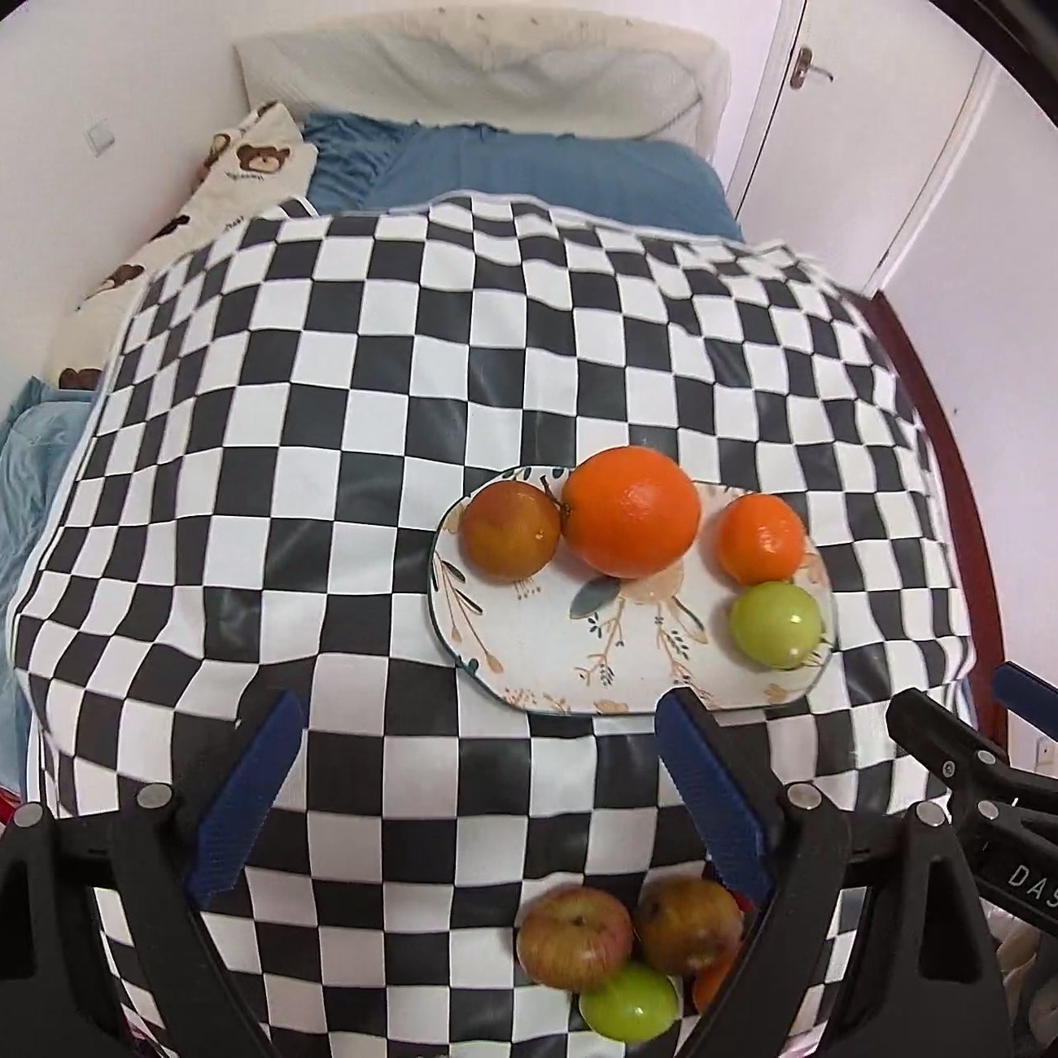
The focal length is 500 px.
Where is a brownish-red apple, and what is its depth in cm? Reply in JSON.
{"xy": [509, 531], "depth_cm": 26.1}
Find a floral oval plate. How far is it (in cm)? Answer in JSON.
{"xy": [554, 652], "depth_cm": 28.0}
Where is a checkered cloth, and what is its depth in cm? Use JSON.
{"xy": [351, 408], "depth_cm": 29.6}
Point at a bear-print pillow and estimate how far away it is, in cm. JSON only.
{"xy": [245, 172], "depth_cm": 89.9}
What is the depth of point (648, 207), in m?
0.953
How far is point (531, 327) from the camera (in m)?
0.322
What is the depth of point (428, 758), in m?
0.237
